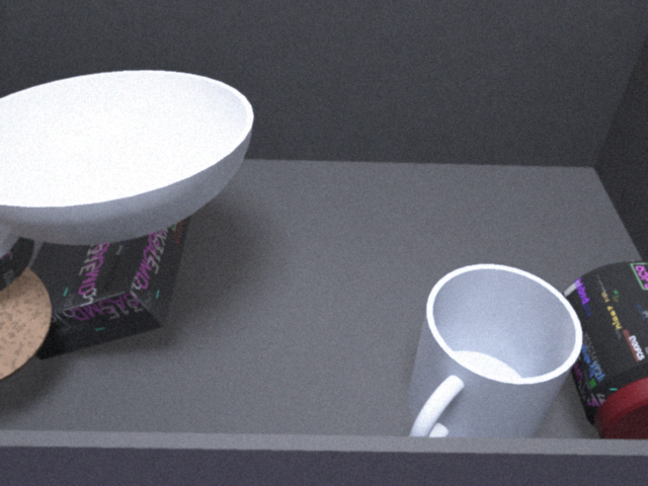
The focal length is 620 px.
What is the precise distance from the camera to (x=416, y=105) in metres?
0.565

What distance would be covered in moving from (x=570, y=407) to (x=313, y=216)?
25.7 centimetres

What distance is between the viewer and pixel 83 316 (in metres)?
0.394

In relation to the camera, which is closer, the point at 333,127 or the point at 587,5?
the point at 587,5

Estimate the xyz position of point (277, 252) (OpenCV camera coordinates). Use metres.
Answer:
(-0.038, 0.008, 0.512)

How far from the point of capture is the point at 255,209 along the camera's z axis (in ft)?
1.810

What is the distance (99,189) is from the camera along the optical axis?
0.401m

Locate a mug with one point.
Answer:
(493, 340)

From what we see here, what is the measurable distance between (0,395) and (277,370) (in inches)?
7.20

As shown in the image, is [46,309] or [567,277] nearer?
[46,309]

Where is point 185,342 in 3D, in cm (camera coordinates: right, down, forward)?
(-9.9, 7.1, 44.3)

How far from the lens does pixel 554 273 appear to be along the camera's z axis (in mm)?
504

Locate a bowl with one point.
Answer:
[116, 154]

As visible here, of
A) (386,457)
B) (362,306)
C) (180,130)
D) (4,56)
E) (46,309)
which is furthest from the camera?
(4,56)

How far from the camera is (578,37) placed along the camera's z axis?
0.520 m

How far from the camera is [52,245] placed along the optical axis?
0.454 metres

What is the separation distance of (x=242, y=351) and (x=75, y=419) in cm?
11.6

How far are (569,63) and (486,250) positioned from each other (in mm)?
180

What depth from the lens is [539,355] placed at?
39.8cm
